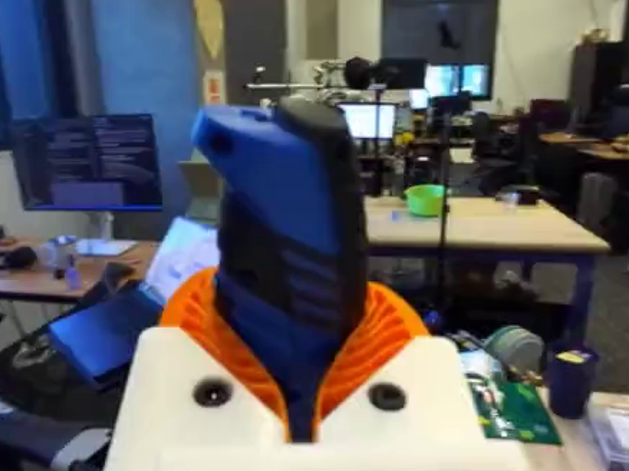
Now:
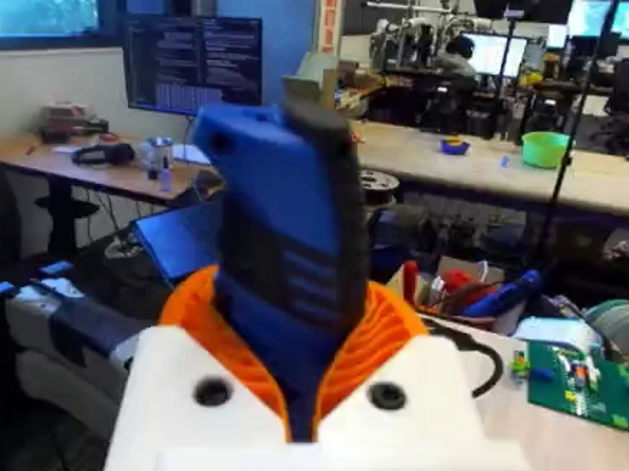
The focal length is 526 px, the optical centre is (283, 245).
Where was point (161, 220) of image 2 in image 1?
[74, 317]
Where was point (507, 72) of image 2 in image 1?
[382, 135]
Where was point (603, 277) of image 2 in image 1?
[498, 307]
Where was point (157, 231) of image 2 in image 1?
[71, 330]
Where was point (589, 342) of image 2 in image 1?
[490, 368]
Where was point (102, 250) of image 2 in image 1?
[10, 360]
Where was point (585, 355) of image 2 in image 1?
[488, 381]
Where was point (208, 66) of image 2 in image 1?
[104, 162]
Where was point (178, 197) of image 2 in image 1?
[89, 293]
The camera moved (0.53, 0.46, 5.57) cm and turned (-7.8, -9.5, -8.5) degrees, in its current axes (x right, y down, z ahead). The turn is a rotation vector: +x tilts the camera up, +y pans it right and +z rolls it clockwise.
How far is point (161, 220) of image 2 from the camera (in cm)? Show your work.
In image 1: (74, 317)
Lens distortion: small
Corrected for the turn = (74, 317) rotated by (7.8, 9.5, 8.5) degrees = (168, 220)
Shift in x = 168 - 161 = 7 px, too small to triangulate
Depth by eye ≈ 127.3 cm
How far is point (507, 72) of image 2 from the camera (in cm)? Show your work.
In image 1: (382, 135)
Lens distortion: small
Corrected for the turn = (382, 135) rotated by (7.8, 9.5, 8.5) degrees = (504, 74)
Shift in x = 504 - 507 = -3 px, too small to triangulate
Depth by eye ≈ 477.6 cm
